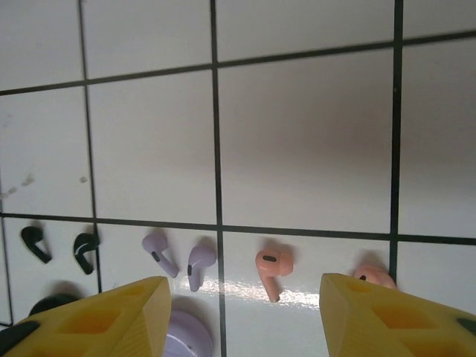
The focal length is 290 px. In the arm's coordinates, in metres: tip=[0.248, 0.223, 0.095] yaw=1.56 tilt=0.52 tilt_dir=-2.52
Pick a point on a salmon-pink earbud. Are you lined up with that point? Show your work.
Salmon-pink earbud: pixel (273, 263)
Spot straight below the gripper: (289, 231)
Offset right in the picture ≈ -0.007 m
Offset up in the picture ≈ -0.017 m
Picture right, in the arm's axes = (cos(yaw), sin(yaw)) = (cos(1.56), sin(1.56)) = (0.011, 1.000)
Picture up, in the arm's axes = (-sin(yaw), cos(yaw)) = (-1.000, 0.011)
Move = offset right × picture right + offset up × picture up = -0.007 × (0.011, 1.000) + (-0.017) × (-1.000, 0.011) = (0.017, -0.007) m
New position = tip + move = (0.248, 0.223) + (0.017, -0.007) = (0.265, 0.216) m
Length of the move = √(0.017² + (-0.007)²) = 0.018 m
Lined up (within 0.02 m)? 0.018 < 0.02, so yes
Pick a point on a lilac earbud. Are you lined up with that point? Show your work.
Lilac earbud: pixel (202, 256)
Spot straight below the gripper: (289, 231)
Offset right in the picture ≈ -0.053 m
Offset up in the picture ≈ -0.018 m
Picture right, in the arm's axes = (cos(yaw), sin(yaw)) = (cos(1.56), sin(1.56)) = (0.011, 1.000)
Picture up, in the arm's axes = (-sin(yaw), cos(yaw)) = (-1.000, 0.011)
Move = offset right × picture right + offset up × picture up = -0.053 × (0.011, 1.000) + (-0.018) × (-1.000, 0.011) = (0.017, -0.053) m
New position = tip + move = (0.248, 0.223) + (0.017, -0.053) = (0.265, 0.170) m
Length of the move = √(0.017² + (-0.053)²) = 0.056 m
Lined up (within 0.02 m)? 0.056 ≥ 0.02, so no
